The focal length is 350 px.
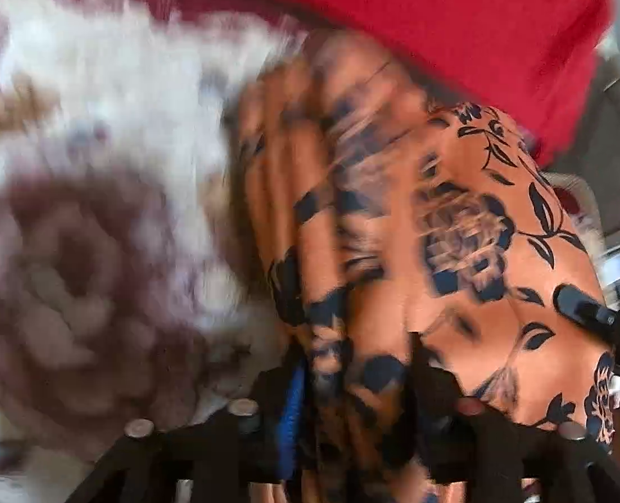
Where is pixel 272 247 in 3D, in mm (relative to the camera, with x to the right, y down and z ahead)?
(-13, -1, 123)

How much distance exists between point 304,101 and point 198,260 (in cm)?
8.3

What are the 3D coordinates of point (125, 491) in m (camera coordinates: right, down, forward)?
(-0.041, 0.050, 0.053)

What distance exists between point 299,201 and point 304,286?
0.03 metres

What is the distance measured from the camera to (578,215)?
1.658ft

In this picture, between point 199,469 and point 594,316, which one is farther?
point 594,316

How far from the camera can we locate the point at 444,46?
372mm

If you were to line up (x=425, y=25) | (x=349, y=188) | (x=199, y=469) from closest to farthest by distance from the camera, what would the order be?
1. (x=199, y=469)
2. (x=349, y=188)
3. (x=425, y=25)

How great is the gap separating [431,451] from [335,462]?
40 mm

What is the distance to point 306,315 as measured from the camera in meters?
0.11

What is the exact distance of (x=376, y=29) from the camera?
33.8cm

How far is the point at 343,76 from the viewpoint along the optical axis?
0.15 metres

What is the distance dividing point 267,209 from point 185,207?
0.04m

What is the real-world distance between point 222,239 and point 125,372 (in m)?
0.07

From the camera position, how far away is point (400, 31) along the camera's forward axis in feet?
1.14

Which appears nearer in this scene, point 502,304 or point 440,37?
point 502,304

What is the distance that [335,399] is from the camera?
9.6 cm

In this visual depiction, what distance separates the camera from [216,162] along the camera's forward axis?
0.15 m

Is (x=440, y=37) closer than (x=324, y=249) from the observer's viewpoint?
No

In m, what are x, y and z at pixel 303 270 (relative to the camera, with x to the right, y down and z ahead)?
(-0.002, 0.006, 0.111)

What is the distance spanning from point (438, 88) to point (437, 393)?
0.44 m

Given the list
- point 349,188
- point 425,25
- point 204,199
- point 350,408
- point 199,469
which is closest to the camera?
point 199,469

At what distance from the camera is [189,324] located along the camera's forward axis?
141mm
